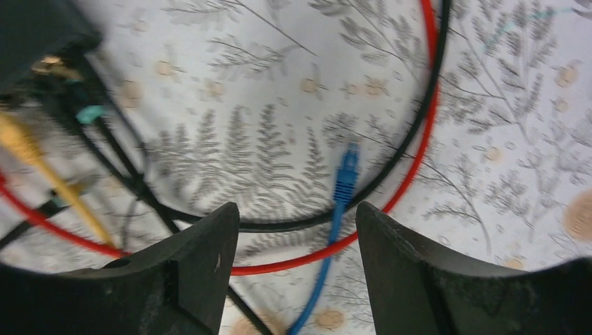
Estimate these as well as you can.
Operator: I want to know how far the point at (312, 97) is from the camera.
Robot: Estimated at 19.1 cm.
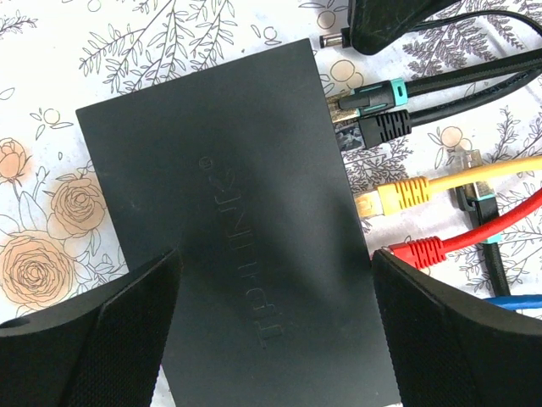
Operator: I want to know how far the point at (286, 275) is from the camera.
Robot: Estimated at 15.2 cm.
